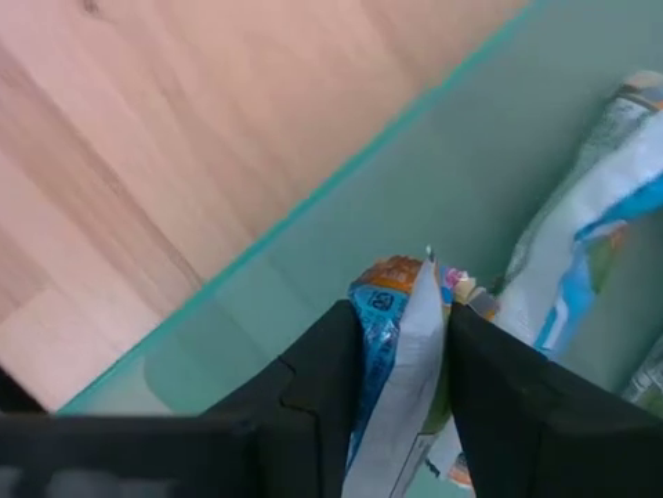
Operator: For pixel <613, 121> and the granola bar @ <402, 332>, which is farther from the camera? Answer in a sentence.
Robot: Between pixel <613, 121> and the granola bar @ <402, 332>, the object deeper in the scene is pixel <613, 121>.
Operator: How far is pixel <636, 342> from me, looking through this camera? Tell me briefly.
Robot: The range from the camera to pixel <636, 342> is 140mm.
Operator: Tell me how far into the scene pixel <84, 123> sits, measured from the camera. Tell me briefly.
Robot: From the viewpoint of this photo, pixel <84, 123> is 156mm away.
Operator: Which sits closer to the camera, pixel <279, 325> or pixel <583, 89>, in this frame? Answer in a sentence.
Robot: Between pixel <279, 325> and pixel <583, 89>, the lens is nearest to pixel <583, 89>.
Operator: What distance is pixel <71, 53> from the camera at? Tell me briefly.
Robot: The picture puts pixel <71, 53> at a depth of 150mm.
